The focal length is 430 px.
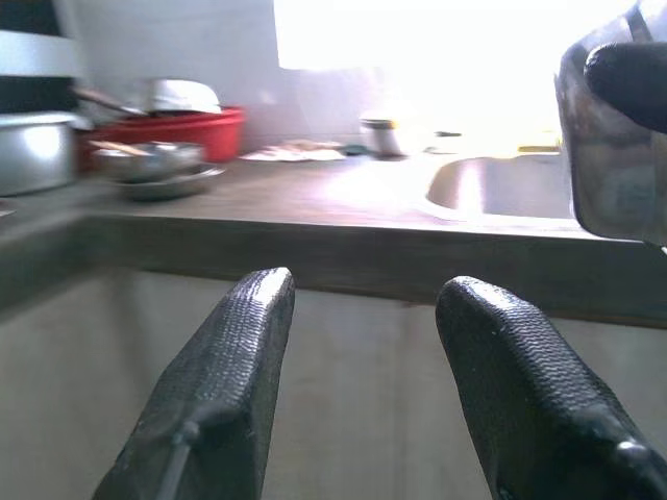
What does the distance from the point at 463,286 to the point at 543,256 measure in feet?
1.145

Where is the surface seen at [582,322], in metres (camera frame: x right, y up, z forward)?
(0.243, -0.074, 0.418)

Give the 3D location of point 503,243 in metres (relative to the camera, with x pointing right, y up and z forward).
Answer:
(0.161, 0.005, 0.407)

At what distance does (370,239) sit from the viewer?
1.489 ft

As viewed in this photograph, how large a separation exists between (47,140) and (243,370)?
2.861 feet

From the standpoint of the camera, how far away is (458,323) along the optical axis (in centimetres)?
9.2

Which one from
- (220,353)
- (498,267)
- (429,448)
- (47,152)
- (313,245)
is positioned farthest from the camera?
(47,152)

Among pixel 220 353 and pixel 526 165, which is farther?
pixel 526 165

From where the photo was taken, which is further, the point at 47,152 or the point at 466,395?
the point at 47,152

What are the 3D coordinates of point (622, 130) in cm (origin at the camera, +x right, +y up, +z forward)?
(11.8, 4.8, 17.4)

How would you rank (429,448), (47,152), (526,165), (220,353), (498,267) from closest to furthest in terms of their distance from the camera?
(220,353) < (498,267) < (429,448) < (47,152) < (526,165)

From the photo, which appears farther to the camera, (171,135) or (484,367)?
(171,135)

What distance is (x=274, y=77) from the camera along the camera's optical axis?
1018mm

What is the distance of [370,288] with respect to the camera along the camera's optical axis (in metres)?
0.479

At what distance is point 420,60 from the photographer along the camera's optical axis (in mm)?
910

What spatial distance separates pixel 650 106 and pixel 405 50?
84.9 centimetres

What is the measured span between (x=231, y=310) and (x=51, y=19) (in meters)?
1.361

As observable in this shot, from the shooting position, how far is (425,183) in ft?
2.062

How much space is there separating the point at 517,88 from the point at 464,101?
0.350ft

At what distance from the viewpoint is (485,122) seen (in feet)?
2.984

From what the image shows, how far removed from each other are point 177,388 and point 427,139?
0.883 meters

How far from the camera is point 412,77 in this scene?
92.5cm

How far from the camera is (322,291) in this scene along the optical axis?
0.512 m
